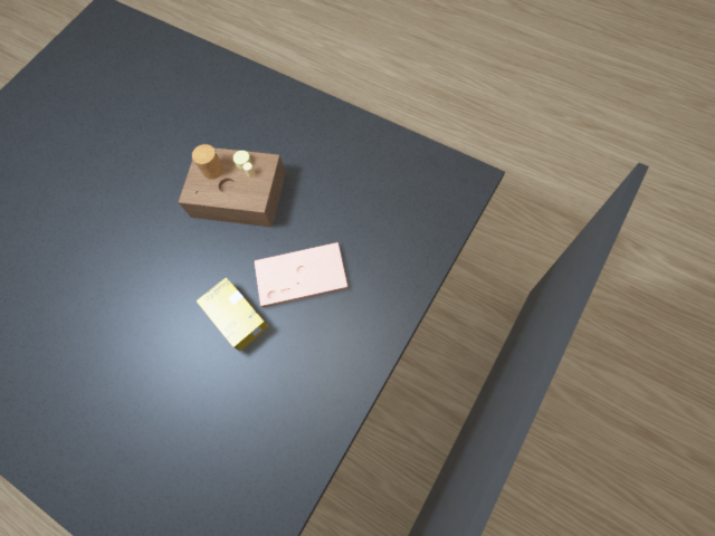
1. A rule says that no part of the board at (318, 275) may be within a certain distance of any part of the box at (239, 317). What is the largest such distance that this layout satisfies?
Approximately 0.016 meters
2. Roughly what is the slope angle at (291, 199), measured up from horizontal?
Approximately 0 deg
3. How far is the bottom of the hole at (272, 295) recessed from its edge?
Approximately 0.008 meters
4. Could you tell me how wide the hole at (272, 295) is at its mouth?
Approximately 0.021 meters
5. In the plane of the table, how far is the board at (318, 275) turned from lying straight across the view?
Approximately 12 deg
